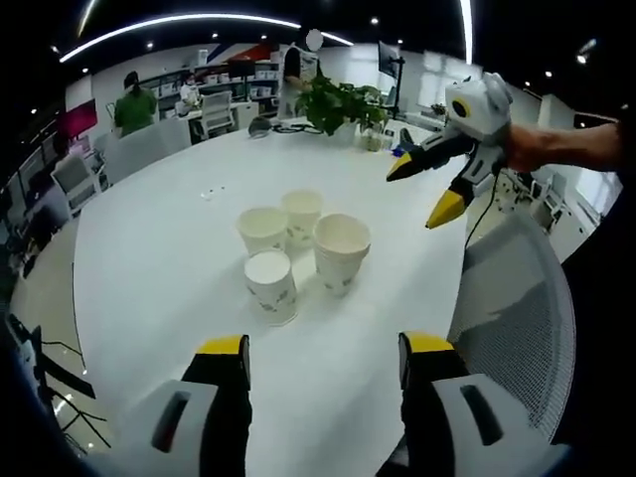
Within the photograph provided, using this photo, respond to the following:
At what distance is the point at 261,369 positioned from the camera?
21.6 centimetres

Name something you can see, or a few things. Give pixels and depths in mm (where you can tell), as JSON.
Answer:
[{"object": "chair", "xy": [517, 318]}, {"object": "smooth white desk", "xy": [149, 248], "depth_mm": 341}]

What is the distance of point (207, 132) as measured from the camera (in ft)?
7.663

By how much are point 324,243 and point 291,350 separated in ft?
0.467

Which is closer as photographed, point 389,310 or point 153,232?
point 389,310

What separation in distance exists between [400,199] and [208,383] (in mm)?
564

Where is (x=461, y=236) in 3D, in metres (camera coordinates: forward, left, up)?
(0.435, -0.334, 0.007)

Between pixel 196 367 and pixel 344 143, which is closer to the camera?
pixel 196 367

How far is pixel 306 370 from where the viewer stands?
8.72 inches

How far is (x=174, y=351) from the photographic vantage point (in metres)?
0.209

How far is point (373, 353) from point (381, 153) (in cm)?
78.3

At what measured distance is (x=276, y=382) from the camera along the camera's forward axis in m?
0.206

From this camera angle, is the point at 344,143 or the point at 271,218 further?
the point at 344,143

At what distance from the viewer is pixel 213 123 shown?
2.341m

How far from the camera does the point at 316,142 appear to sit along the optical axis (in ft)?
2.802

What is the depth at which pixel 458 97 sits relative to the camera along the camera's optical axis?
15.5 cm

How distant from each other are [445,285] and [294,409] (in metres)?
0.310

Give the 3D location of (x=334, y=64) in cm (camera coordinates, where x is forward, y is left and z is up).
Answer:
(439.1, -28.2, 489.5)
